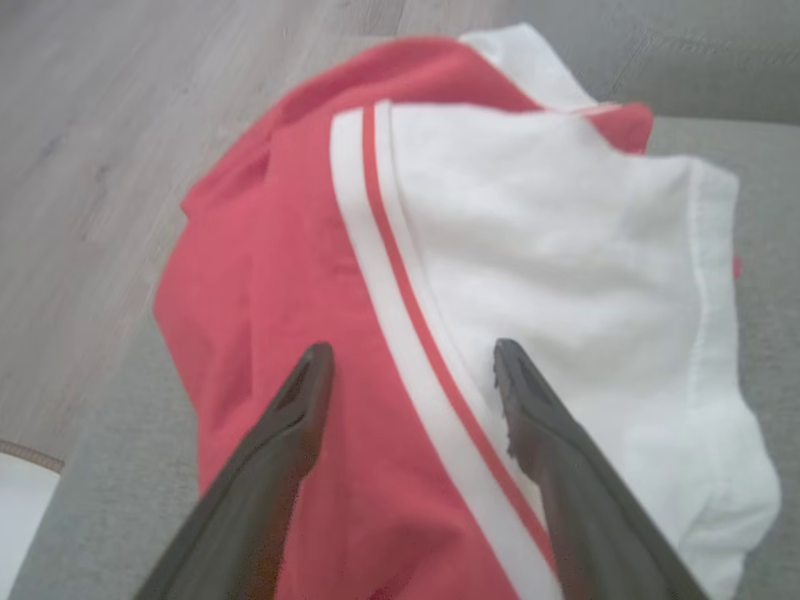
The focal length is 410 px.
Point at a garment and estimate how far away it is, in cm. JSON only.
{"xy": [368, 242], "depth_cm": 10.9}
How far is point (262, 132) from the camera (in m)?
0.142
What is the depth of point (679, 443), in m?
0.104
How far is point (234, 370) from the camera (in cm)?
11.2
